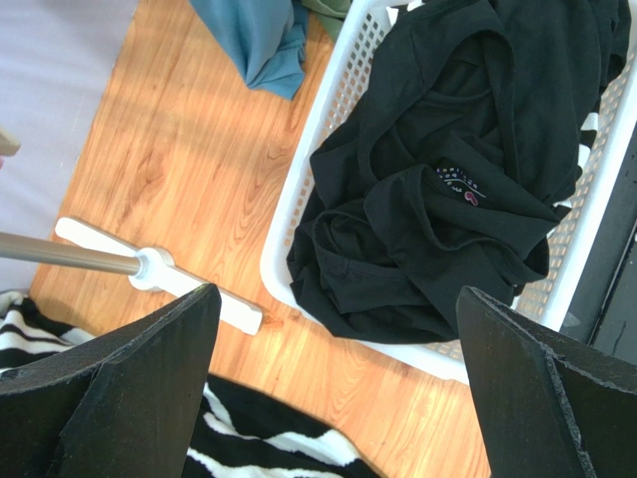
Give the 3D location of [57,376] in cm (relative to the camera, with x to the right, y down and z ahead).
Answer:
(-4.3, 2.3, 7.2)

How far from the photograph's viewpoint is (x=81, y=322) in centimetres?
65.0

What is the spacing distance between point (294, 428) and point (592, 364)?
0.46 metres

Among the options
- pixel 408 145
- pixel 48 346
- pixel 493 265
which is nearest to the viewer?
pixel 493 265

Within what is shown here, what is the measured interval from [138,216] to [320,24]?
365 millimetres

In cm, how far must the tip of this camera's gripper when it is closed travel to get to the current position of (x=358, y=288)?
20.0

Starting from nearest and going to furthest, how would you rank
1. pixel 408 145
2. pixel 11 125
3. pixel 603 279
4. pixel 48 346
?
1. pixel 408 145
2. pixel 603 279
3. pixel 48 346
4. pixel 11 125

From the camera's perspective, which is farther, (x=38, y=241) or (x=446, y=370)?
(x=38, y=241)

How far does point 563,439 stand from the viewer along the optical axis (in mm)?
74

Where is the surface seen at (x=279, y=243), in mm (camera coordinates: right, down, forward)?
(-37, 5, 425)

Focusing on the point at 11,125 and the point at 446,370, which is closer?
the point at 446,370

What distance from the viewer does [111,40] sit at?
676mm

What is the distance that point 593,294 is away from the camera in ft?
1.34

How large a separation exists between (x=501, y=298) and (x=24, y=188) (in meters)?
0.66

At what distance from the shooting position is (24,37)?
1.894 ft

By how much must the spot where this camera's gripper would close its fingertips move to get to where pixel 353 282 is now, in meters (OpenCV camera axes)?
(0.022, 0.015, 0.198)

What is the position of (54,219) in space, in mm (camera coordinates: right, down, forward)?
(-417, -31, 700)

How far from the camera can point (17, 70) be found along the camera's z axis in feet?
1.92

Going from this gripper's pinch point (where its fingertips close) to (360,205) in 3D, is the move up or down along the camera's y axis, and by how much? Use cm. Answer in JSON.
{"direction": "up", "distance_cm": 4.8}

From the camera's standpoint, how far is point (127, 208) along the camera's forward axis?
2.111 ft

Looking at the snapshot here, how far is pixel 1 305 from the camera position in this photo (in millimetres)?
655

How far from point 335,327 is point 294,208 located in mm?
128

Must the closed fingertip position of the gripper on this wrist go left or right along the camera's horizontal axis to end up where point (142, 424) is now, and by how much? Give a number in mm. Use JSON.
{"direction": "left", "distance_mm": 44}

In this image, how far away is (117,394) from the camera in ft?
0.27

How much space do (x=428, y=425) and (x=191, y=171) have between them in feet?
1.45

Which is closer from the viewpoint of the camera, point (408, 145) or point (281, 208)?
point (408, 145)

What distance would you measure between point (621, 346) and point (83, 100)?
76.8 cm
